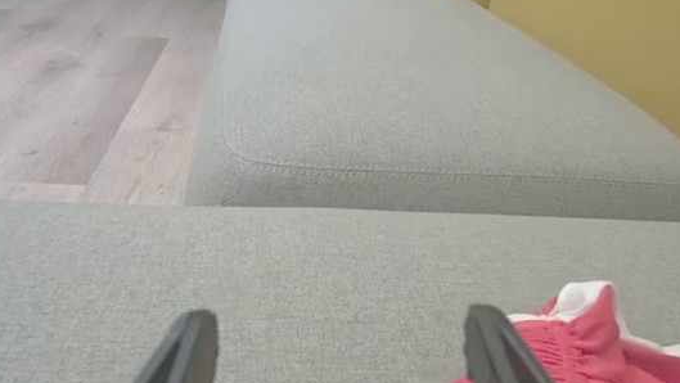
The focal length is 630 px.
- Which has more distance from the camera: the point at (283, 160) or the point at (351, 269)?
- The point at (283, 160) is further away.
- Next: the point at (102, 37) or the point at (106, 112), which is closer to the camera?
- The point at (106, 112) sits closer.
- Is the point at (16, 165) more in the foreground than the point at (0, 288)?
- No
- distance camera the point at (255, 330)
Use millimetres. A rough figure will do.
- 287 mm from the camera.
- For the log: distance between the point at (102, 37) and the point at (0, 288) (millimetres)? A rough figure will do.
- About 2143 mm, straight-line.
